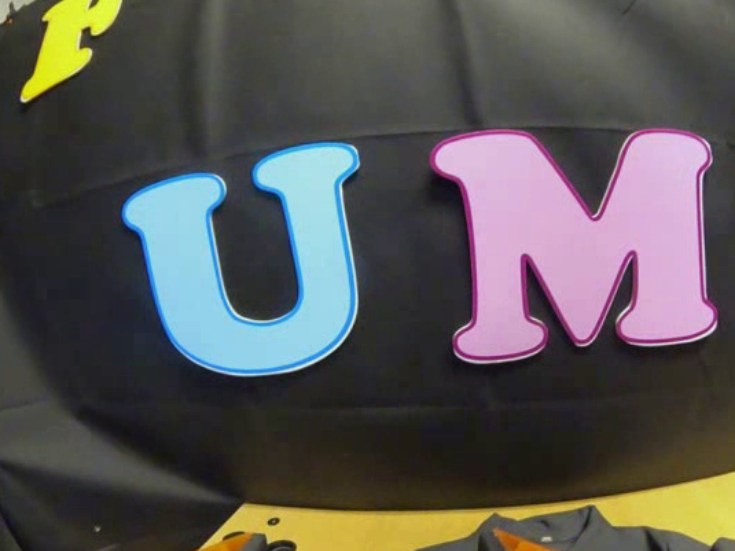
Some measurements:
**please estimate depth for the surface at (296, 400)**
Approximately 57.8 cm

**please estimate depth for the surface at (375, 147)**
Approximately 50.4 cm

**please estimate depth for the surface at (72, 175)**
Approximately 56.1 cm

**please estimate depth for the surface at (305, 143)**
Approximately 51.3 cm

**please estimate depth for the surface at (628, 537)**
Approximately 42.4 cm

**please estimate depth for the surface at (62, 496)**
Approximately 57.7 cm

